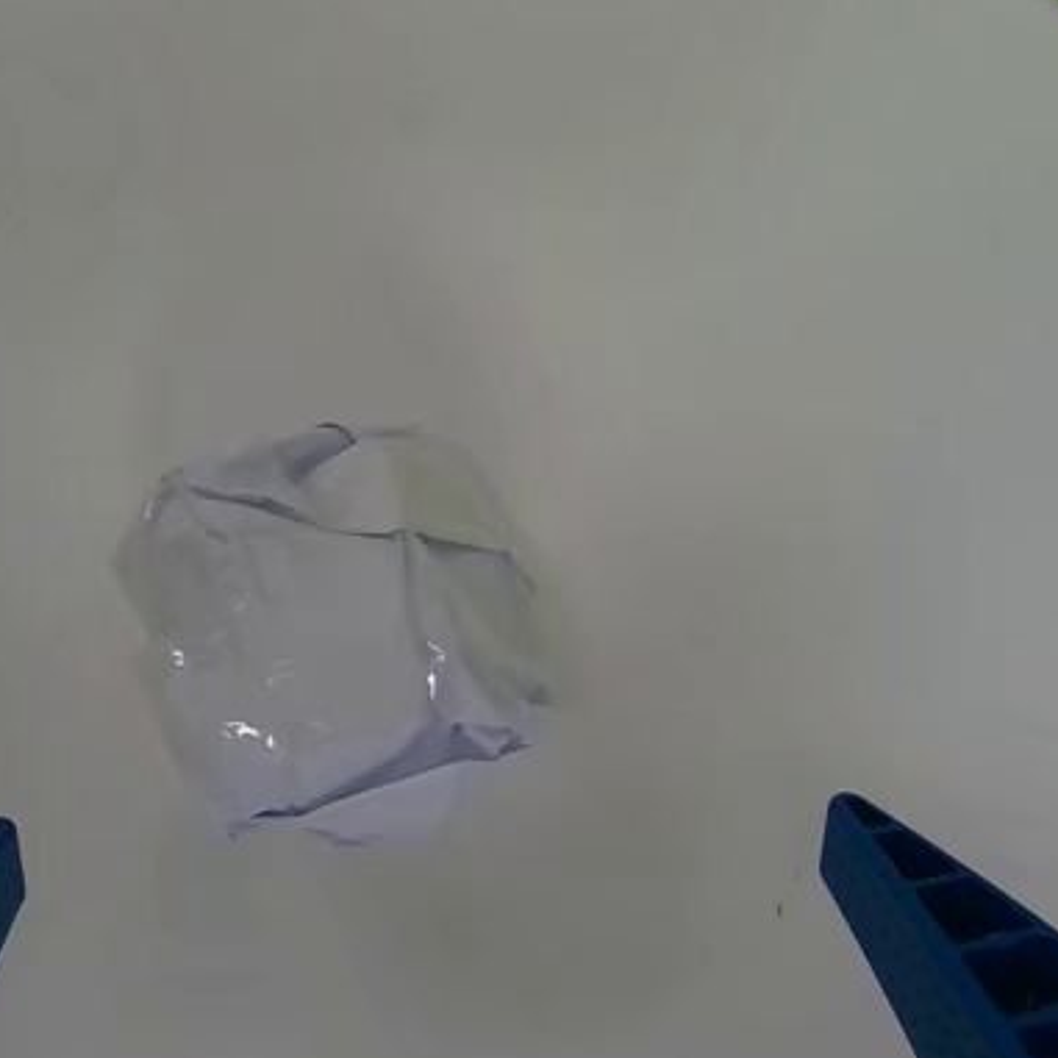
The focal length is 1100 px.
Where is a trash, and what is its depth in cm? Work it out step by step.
Location: (342, 637)
Edges: (291, 439), (397, 836)
Apparent span = √((397 - 291)² + (836 - 439)²) = 411 px
Physical span ≈ 6.9 cm
Distance from the camera = focal length · physical span / apparent span = 1100 · 6.9 / 411 = 18.5 cm
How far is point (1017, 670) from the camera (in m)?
0.245
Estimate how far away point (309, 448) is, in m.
0.181
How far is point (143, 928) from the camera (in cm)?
22.5
